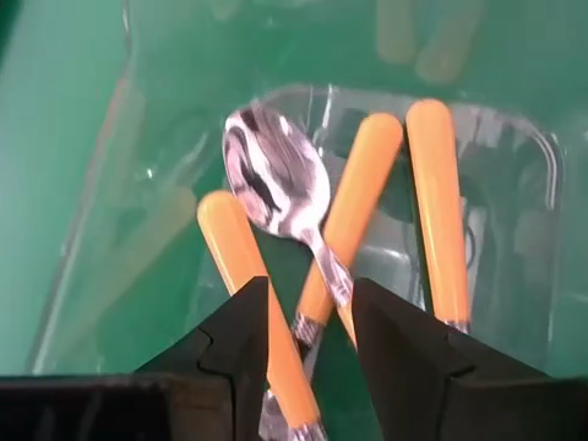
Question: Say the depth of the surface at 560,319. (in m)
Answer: Roughly 0.164 metres

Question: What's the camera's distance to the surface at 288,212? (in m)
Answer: Roughly 0.172 metres

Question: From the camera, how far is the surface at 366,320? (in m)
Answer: Roughly 0.092 metres

